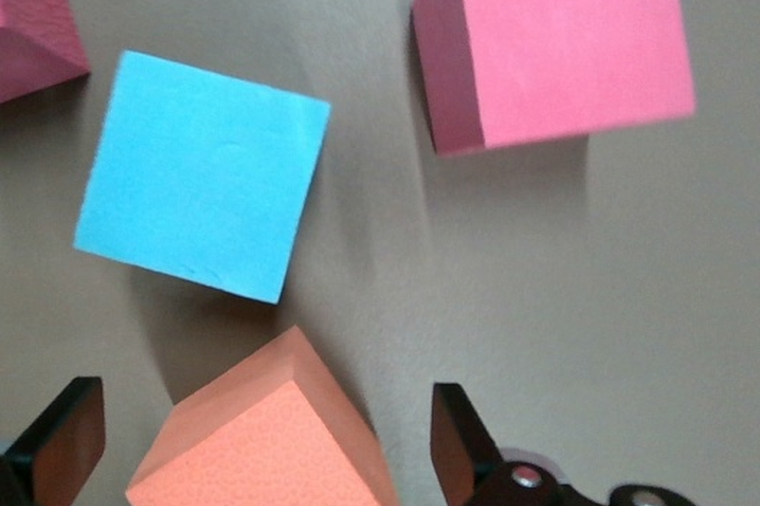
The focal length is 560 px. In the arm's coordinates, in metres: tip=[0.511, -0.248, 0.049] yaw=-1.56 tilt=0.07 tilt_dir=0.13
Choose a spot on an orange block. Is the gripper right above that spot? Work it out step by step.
Orange block: at (271, 462)
Spot straight below the gripper: (268, 410)
Offset right in the image ≈ 0.001 m
Offset up in the image ≈ -0.012 m
Image right, in the arm's axes = (cos(yaw), sin(yaw)) = (cos(-1.56), sin(-1.56)) = (0.011, -1.000)
Image up, in the arm's axes = (-sin(yaw), cos(yaw)) = (1.000, 0.011)
Move = offset right × image right + offset up × image up = 0.001 × (0.011, -1.000) + (-0.012) × (1.000, 0.011) = (-0.012, -0.001) m
Goal = tip + move = (0.511, -0.248) + (-0.012, -0.001) = (0.499, -0.249) m
Distance to move = √((-0.012)² + (-0.001)²) = 0.012 m
Lined up (within 0.02 m)? 0.012 < 0.02, so yes
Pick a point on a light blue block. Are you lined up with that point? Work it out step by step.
Light blue block: at (200, 177)
Spot straight below the gripper: (268, 410)
Offset right in the image ≈ -0.017 m
Offset up in the image ≈ 0.069 m
Image right, in the arm's axes = (cos(yaw), sin(yaw)) = (cos(-1.56), sin(-1.56)) = (0.011, -1.000)
Image up, in the arm's axes = (-sin(yaw), cos(yaw)) = (1.000, 0.011)
Move = offset right × image right + offset up × image up = -0.017 × (0.011, -1.000) + 0.069 × (1.000, 0.011) = (0.069, 0.018) m
Goal = tip + move = (0.511, -0.248) + (0.069, 0.018) = (0.580, -0.230) m
Distance to move = √(0.069² + 0.018²) = 0.071 m
Lined up (within 0.02 m)? 0.071 ≥ 0.02, so no
